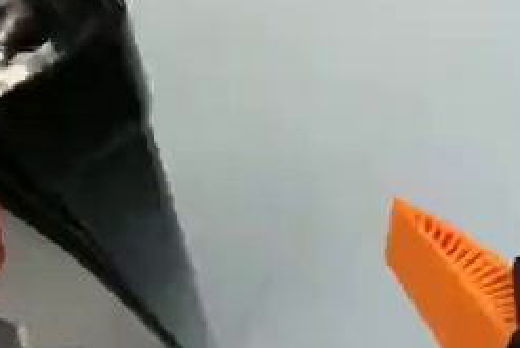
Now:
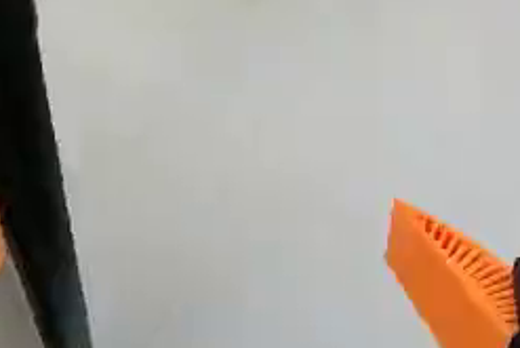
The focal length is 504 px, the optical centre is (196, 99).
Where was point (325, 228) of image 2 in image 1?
[453, 115]
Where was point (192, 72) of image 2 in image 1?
out of view
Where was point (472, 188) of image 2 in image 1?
out of view
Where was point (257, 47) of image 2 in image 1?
out of view
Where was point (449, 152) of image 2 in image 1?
out of view
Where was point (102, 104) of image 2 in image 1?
out of view
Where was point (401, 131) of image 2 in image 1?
out of view
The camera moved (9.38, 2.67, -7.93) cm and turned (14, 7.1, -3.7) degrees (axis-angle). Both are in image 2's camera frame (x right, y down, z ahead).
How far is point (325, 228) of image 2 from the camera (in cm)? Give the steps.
In image 1: (453, 115)
Lens distortion: small
Corrected for the turn = (453, 115) rotated by (-14, -7.1, 3.7) degrees = (382, 252)
Parallax in x = 382 − 325 = 57 px
Pixels from centre = 382 − 196 = 186 px
Depth = (focal length × move right − pixels from centre × move ahead) / parallax = (504 × 9.38 − 186 × (-7.93)) / 57 = (4727.52 − (-1474.98)) / 57 = 6202.5 / 57 = 108.8 cm
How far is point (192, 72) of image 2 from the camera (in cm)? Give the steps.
In image 1: out of view, so can't triangulate
Estimated depth ≈ 139.4 cm
